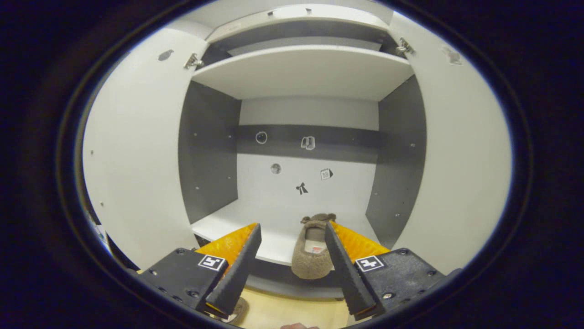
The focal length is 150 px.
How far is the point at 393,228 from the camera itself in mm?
225

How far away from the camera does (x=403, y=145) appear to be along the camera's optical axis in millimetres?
235

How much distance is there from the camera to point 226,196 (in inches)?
18.47

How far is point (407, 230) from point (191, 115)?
1.783ft

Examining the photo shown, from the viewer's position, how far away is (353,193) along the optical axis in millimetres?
437

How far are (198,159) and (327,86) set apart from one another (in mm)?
407

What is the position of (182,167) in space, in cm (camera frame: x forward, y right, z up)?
(27.8, -26.3, 0.3)

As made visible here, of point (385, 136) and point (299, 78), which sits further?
point (385, 136)

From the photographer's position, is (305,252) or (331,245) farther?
(305,252)

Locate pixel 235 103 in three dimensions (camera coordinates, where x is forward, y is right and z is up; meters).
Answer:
(0.448, -0.205, 0.266)

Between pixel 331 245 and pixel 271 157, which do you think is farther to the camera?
pixel 271 157

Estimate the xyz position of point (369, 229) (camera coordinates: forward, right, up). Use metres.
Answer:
(0.349, 0.225, -0.202)

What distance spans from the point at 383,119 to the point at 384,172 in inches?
6.78

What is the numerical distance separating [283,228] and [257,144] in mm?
320

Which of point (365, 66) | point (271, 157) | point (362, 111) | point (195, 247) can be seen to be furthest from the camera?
point (271, 157)

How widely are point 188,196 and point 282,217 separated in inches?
11.25

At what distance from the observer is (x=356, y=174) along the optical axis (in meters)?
0.43

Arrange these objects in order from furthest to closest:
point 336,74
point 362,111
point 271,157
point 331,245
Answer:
1. point 271,157
2. point 362,111
3. point 336,74
4. point 331,245

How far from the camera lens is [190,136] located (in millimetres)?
290

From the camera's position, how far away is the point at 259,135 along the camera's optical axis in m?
0.48

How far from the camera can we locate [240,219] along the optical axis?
39.6 centimetres

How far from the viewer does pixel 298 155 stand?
0.46m

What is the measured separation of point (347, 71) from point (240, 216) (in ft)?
1.71
